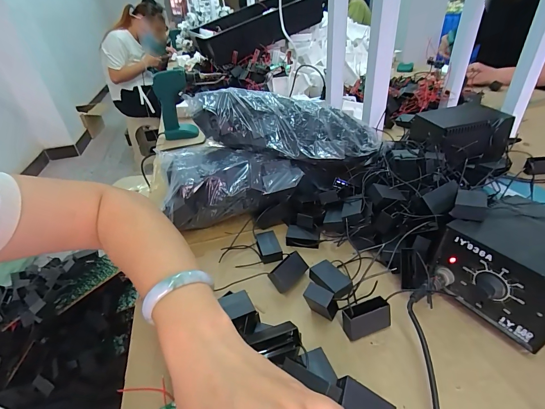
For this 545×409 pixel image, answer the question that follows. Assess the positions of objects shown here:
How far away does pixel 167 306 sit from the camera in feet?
0.76

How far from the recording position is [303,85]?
1.05m

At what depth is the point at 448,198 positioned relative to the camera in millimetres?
359

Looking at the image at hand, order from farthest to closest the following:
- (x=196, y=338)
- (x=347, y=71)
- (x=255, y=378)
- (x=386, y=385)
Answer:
(x=347, y=71)
(x=386, y=385)
(x=196, y=338)
(x=255, y=378)

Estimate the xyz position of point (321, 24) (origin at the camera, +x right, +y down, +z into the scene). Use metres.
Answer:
(0.210, -0.772, 1.259)

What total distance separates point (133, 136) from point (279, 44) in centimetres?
160.3

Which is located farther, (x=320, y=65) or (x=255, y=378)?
(x=320, y=65)

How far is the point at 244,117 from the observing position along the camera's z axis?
1.551 ft

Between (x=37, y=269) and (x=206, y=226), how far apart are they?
598 millimetres

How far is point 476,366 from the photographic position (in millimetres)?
281

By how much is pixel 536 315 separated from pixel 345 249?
20.5cm

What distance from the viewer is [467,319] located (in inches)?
12.65

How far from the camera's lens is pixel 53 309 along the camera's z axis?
0.66 metres

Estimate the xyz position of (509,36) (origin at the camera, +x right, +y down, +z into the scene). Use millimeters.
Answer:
(999, -708, 1234)

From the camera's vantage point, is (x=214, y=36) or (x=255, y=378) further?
(x=214, y=36)

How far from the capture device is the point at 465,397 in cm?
26.1

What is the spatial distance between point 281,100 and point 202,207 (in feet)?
0.77

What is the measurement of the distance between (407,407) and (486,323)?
134mm

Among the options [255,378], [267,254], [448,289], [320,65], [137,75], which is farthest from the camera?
[137,75]

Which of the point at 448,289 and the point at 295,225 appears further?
the point at 295,225

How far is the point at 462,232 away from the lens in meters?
0.30

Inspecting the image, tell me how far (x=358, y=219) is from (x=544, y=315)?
0.20 meters

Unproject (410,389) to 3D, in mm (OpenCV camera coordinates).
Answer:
(126, 169, 268)
